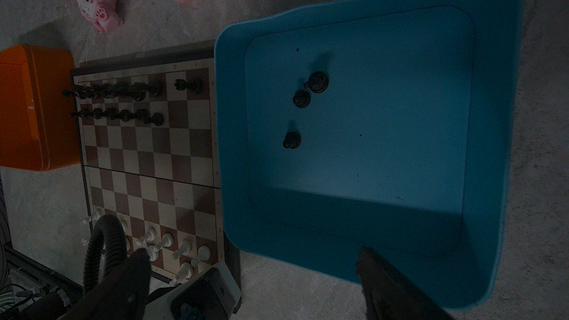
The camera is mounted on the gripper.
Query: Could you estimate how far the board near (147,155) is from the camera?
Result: 30.3 centimetres.
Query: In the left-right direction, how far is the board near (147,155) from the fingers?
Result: Left by 13.6 centimetres.
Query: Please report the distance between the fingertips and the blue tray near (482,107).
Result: 17.1 centimetres.
